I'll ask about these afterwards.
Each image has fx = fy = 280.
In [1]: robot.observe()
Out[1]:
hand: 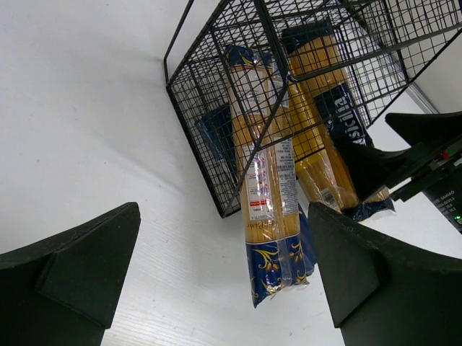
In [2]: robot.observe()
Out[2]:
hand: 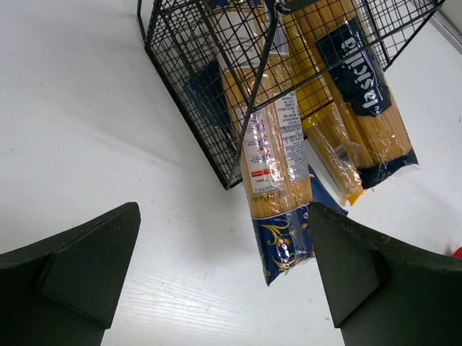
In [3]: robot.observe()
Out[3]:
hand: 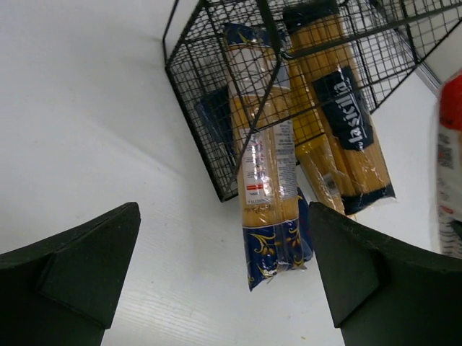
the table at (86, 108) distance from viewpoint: 33.2 cm
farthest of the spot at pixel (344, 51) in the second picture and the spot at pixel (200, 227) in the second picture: The spot at pixel (200, 227) in the second picture
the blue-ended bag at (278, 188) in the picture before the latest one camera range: 26.4 cm
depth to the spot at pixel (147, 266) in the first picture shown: 35.8 cm
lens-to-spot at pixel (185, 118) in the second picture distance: 34.5 cm
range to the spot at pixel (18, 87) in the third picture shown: 30.5 cm
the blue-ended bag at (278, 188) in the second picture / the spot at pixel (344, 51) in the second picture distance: 15.6 cm
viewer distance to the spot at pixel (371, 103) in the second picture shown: 29.9 cm
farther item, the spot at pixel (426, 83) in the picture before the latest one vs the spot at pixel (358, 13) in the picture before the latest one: The spot at pixel (426, 83) in the picture before the latest one
